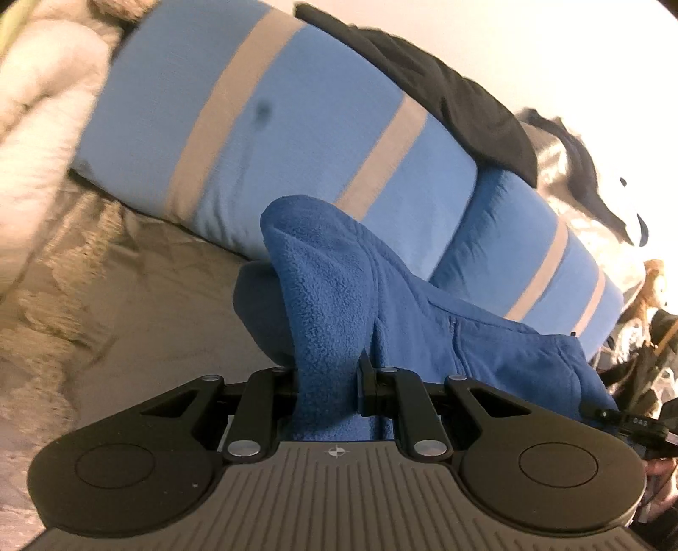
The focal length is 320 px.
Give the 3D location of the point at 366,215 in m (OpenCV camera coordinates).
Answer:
(0.039, -0.087, 0.399)

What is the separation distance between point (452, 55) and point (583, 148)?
352 mm

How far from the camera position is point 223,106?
0.293 metres

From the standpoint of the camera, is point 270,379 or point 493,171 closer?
point 270,379

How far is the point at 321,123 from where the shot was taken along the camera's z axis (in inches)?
13.05

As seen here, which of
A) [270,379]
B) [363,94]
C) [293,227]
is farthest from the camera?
[363,94]

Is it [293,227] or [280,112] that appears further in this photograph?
[280,112]

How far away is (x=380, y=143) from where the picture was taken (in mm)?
361

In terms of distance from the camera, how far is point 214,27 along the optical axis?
0.815 feet

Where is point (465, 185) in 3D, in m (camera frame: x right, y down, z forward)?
(0.199, -0.150, 0.439)

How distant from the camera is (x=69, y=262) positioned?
26.3 centimetres

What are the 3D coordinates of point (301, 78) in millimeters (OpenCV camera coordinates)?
(-39, -234, 302)

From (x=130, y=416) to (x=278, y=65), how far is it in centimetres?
36.0

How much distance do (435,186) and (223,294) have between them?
0.324 meters

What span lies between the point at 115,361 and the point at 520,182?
23.99 inches

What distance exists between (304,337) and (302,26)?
37.3 centimetres

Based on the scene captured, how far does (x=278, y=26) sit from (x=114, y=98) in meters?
0.210

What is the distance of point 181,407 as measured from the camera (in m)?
0.079

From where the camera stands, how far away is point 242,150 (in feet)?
1.064

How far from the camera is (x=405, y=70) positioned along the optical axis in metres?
0.348

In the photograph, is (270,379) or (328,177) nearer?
(270,379)

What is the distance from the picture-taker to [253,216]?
0.371 m

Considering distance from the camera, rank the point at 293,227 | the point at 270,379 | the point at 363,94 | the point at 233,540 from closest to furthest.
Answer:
the point at 233,540
the point at 270,379
the point at 293,227
the point at 363,94
